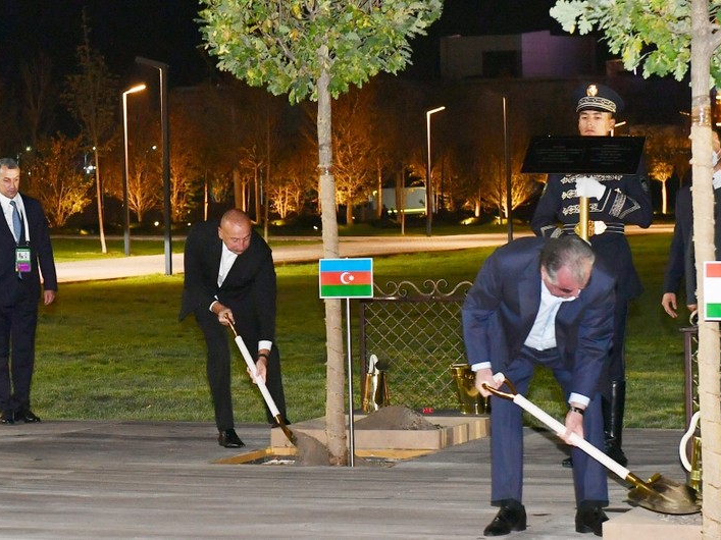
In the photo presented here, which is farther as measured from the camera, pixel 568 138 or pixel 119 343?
pixel 119 343

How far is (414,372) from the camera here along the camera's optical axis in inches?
631

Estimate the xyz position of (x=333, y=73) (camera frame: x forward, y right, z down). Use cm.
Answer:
(977, -16, -121)

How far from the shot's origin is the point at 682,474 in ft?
28.6

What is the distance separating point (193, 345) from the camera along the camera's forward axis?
1912 centimetres

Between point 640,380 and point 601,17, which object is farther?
point 640,380

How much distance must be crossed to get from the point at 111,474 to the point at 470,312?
296 centimetres

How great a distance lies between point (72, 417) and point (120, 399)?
120 centimetres

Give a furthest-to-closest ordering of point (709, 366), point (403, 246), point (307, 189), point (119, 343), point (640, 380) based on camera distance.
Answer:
point (307, 189) → point (403, 246) → point (119, 343) → point (640, 380) → point (709, 366)

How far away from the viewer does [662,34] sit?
20.8 ft

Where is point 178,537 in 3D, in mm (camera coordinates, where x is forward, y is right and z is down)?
(7067, -811, 1196)

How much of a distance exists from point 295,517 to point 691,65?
288 cm

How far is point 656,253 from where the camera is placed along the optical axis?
1724 inches

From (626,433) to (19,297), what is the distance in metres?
4.64

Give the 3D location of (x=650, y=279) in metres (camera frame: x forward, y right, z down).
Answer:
(31.47, 5.75, 0.19)

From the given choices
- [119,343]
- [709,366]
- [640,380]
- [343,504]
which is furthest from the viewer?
[119,343]

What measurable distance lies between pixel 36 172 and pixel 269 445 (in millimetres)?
60070

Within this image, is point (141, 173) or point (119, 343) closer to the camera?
point (119, 343)

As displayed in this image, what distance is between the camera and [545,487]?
8.41 meters

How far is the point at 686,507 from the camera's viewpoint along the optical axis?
268 inches

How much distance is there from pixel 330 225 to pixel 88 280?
81.5 feet

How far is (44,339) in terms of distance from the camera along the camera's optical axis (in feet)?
66.8

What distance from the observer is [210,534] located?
7.14m
